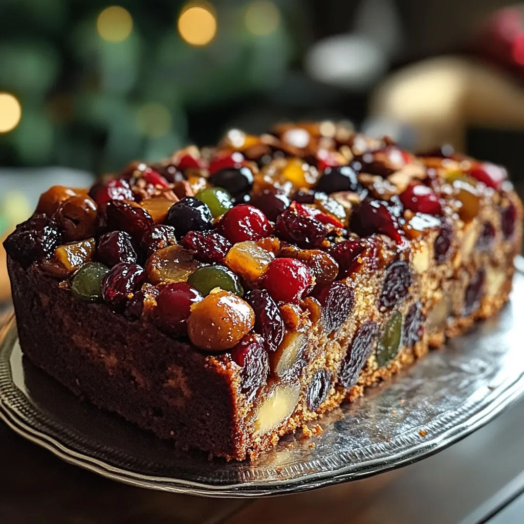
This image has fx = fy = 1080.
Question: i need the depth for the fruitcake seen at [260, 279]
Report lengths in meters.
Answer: 0.388 m

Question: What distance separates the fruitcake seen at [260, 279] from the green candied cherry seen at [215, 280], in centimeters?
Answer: 1.8 cm

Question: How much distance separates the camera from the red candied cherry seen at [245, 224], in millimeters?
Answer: 411 mm

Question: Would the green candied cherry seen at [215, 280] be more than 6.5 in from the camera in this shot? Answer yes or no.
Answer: Yes

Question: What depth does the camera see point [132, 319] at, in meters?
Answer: 0.383 m

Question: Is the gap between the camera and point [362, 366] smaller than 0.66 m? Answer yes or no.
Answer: Yes

